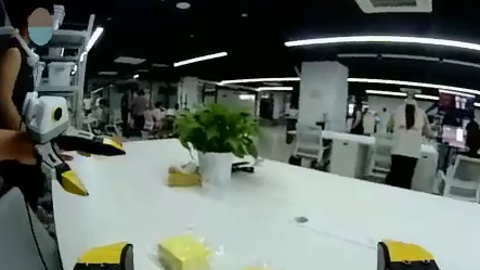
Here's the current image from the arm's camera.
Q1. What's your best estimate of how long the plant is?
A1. 35.2 centimetres

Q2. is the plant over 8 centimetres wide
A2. Yes

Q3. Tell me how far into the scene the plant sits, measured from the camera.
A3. 85.6 centimetres

